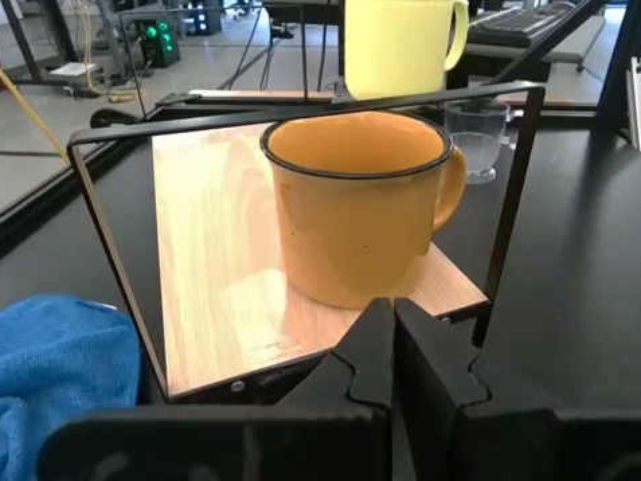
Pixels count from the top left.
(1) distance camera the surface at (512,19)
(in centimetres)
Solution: 101.0 cm.
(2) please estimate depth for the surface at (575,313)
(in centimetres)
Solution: Its depth is about 32.2 cm.
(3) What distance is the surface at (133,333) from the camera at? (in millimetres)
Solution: 313 mm.
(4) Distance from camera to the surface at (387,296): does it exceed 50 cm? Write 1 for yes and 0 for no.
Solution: 0
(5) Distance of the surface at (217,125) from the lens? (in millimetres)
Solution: Approximately 164 mm.
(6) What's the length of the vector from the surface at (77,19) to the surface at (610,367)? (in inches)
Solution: Roughly 211.5 in.
